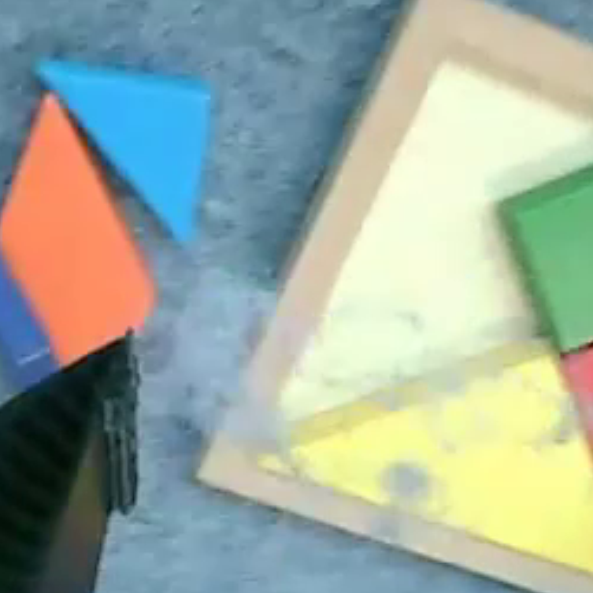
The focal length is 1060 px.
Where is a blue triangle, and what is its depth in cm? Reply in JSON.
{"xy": [145, 121], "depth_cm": 21.0}
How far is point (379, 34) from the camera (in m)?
0.214
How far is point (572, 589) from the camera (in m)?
0.250
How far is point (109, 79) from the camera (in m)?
0.207
